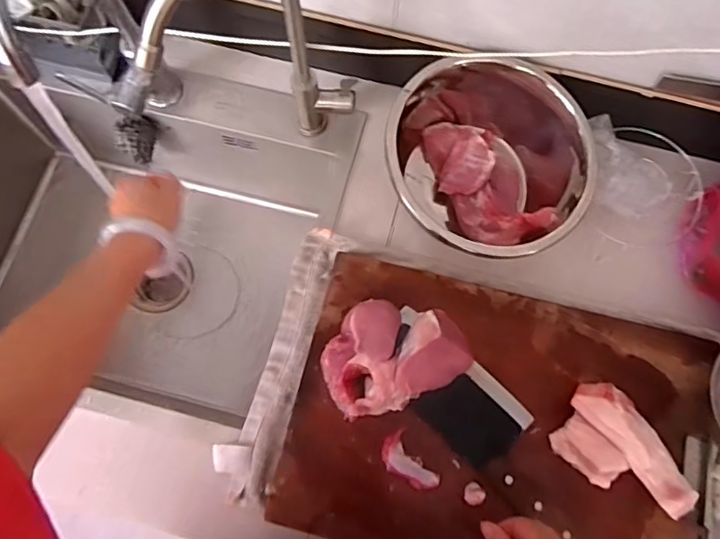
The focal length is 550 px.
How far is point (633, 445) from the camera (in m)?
0.54
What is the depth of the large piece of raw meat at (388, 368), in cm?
59.6
